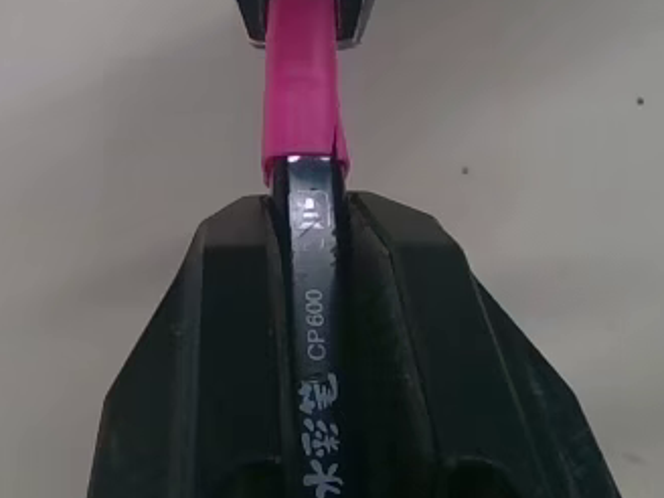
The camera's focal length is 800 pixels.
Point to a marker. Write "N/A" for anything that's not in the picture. (x=314, y=339)
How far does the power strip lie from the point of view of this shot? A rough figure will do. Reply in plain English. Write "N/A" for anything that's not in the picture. N/A
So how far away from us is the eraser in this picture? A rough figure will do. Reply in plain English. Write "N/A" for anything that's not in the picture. N/A
